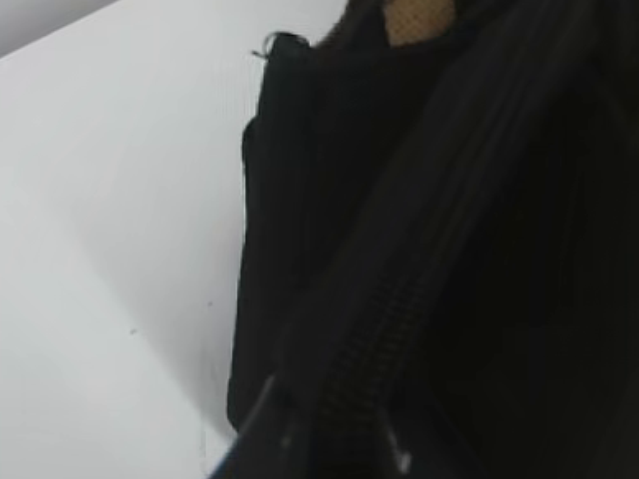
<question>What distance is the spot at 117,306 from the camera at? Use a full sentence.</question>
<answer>The range from the camera to the spot at 117,306 is 304 mm.</answer>
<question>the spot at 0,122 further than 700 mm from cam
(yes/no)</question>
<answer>No.</answer>
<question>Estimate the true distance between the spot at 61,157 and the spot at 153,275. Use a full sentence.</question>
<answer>In the real scene, the spot at 61,157 and the spot at 153,275 are separated by 71 mm, point to point.</answer>
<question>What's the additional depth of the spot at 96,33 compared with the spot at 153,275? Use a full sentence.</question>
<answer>Relative to the camera, the spot at 96,33 is deeper than the spot at 153,275 by 71 mm.</answer>
